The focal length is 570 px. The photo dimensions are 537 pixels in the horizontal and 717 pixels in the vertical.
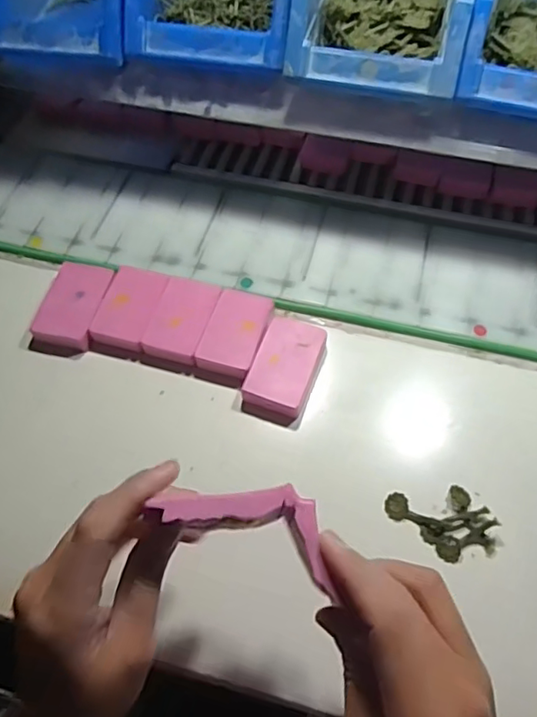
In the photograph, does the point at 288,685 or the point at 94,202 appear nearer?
the point at 288,685

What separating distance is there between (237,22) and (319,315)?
24.1 centimetres

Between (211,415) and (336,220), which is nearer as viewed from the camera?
(211,415)

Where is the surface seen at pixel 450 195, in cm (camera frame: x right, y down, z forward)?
(17.1, -15.3, 52.2)

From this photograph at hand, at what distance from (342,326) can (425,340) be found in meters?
0.07

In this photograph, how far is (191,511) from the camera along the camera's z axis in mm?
264

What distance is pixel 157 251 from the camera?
1.625ft

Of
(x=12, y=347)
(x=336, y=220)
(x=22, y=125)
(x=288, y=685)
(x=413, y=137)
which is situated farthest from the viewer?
(x=22, y=125)

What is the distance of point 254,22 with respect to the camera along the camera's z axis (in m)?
0.44

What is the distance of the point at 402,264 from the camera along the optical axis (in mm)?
479

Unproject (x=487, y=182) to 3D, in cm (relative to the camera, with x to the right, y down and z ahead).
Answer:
(20.2, -16.2, 51.0)

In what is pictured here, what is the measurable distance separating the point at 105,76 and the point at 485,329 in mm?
364

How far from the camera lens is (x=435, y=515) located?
385 mm

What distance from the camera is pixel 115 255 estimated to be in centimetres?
49.7

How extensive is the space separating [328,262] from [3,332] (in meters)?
0.27

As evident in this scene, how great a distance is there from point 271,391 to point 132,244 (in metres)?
0.19

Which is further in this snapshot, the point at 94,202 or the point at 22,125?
the point at 22,125

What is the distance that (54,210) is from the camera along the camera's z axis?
0.53 meters

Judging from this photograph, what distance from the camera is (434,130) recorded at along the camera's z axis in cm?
41.5

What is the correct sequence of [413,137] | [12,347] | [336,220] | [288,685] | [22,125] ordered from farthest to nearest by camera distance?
[22,125] → [336,220] → [12,347] → [413,137] → [288,685]

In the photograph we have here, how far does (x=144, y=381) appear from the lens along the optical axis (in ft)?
1.45

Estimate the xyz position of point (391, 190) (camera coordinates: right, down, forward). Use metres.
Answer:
(0.117, -0.160, 0.531)

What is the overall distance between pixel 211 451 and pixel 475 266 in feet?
0.88
